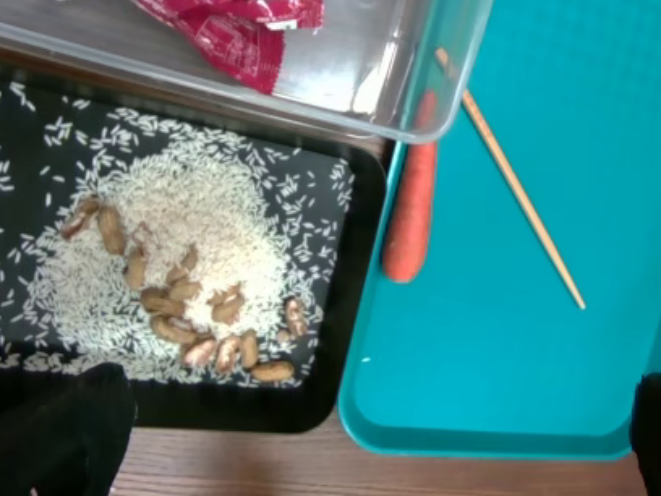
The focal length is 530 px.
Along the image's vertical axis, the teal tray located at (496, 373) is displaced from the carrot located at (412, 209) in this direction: down.
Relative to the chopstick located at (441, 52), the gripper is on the left.
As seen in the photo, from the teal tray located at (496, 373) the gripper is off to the left.
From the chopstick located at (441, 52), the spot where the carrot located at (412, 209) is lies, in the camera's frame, 1.5 centimetres left, 9.2 centimetres down and 4.5 centimetres forward.
